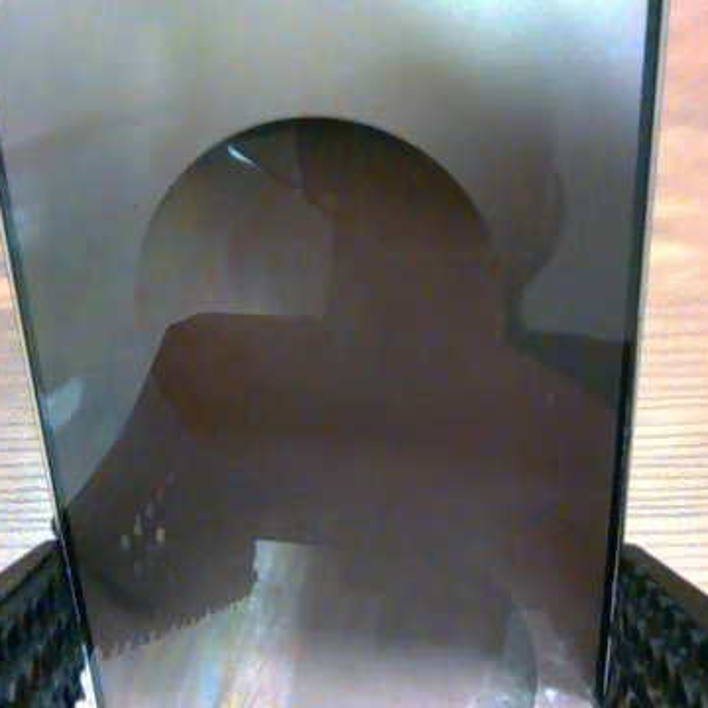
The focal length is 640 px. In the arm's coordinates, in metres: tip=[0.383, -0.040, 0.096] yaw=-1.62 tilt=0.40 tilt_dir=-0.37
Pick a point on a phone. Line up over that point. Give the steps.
Phone: at (325, 183)
Spot straight below the gripper: (353, 580)
Error right in the picture ≈ -0.006 m
Error up in the picture ≈ 0.055 m
Picture right, in the arm's axes = (cos(yaw), sin(yaw)) = (cos(-1.62), sin(-1.62)) = (-0.049, -0.999)
Picture up, in the arm's axes = (-sin(yaw), cos(yaw)) = (0.999, -0.049)
Move = error right * picture right + error up * picture up = -0.006 * (-0.049, -0.999) + 0.055 * (0.999, -0.049) = (0.055, 0.003) m
Target = tip + move = (0.383, -0.040) + (0.055, 0.003) = (0.438, -0.037) m
Distance to move = sqrt(0.055^2 + 0.003^2) = 0.055 m
Lined up before the move (within 0.02 m)? 0.055 >= 0.02, so no
